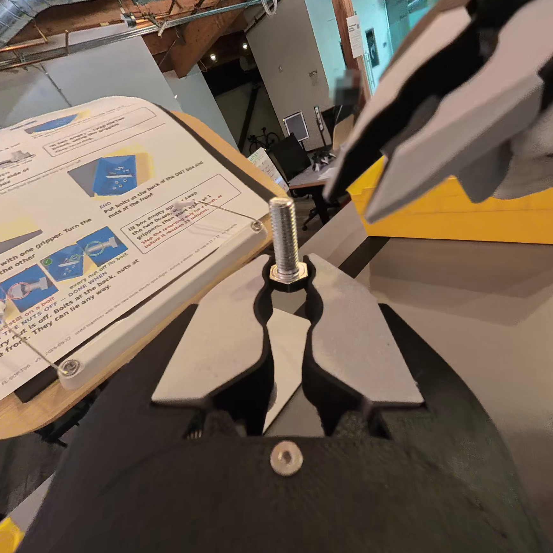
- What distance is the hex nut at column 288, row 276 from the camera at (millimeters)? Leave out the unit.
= 108
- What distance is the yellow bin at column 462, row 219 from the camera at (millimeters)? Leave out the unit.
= 344
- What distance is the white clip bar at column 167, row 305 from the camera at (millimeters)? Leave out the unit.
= 222
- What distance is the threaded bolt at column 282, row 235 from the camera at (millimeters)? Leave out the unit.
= 99
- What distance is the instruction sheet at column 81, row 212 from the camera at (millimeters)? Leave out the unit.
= 265
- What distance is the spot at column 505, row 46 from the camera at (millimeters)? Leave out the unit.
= 87
